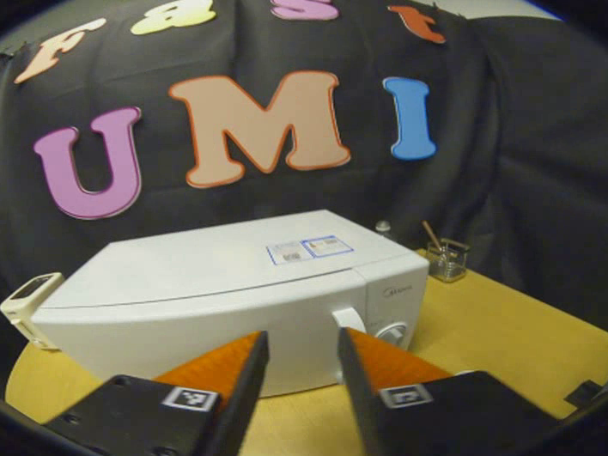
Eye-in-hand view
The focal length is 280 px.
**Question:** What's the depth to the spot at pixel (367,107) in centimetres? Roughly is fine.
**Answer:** approx. 54 cm

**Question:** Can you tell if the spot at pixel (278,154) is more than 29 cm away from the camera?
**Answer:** yes

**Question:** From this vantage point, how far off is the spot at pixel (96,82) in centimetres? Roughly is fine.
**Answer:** approx. 35 cm

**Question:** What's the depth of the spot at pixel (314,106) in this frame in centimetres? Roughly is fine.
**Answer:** approx. 50 cm

